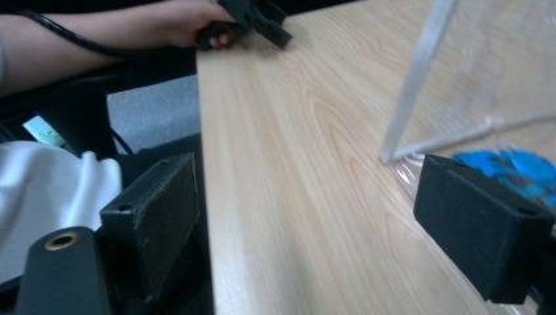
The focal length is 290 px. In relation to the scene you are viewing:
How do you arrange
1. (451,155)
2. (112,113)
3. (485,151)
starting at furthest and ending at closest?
(112,113) → (451,155) → (485,151)

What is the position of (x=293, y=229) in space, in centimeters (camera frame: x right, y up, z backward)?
(1.1, -5.2, -20.5)

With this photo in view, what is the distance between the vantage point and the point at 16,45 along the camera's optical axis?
35.5cm

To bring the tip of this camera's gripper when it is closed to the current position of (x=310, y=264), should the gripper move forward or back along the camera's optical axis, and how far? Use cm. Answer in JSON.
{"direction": "forward", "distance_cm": 7.2}

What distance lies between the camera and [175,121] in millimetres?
1389

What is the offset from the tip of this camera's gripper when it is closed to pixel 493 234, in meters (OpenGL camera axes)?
(0.043, -0.012, 0.045)

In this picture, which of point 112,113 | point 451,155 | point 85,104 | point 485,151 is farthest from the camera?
point 112,113

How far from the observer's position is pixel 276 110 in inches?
12.27

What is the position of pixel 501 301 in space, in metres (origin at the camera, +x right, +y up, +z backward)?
(0.053, -0.034, -0.067)

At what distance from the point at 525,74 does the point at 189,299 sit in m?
0.40

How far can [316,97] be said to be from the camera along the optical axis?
1.047 feet

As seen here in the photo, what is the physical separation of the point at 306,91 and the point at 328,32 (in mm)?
172

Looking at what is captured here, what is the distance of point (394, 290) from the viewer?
166 mm

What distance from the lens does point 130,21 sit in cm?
38.7

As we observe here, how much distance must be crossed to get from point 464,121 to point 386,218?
0.14 m

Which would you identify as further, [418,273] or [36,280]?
[418,273]

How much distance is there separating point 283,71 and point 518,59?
27.0 cm

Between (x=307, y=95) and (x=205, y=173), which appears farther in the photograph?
(x=307, y=95)

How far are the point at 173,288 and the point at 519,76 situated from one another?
1.309ft

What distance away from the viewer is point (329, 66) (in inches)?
14.46

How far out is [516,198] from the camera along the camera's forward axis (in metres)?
0.07

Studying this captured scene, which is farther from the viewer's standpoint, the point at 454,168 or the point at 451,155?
the point at 451,155

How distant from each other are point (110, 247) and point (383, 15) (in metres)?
0.52

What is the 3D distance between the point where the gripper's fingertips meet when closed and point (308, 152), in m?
0.15

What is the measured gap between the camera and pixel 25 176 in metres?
0.24

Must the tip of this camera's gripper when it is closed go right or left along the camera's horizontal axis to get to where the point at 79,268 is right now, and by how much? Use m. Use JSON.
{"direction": "left", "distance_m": 0.046}

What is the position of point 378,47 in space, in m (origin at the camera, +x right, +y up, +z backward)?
(0.136, 0.148, -0.385)
